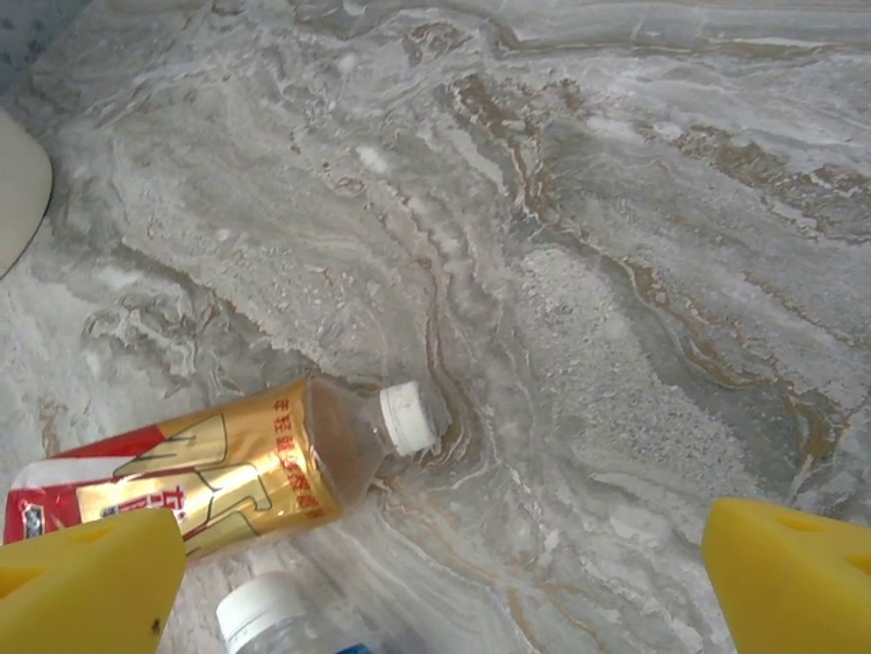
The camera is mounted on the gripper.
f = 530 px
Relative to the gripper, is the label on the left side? Yes
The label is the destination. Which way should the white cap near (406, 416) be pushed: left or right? left
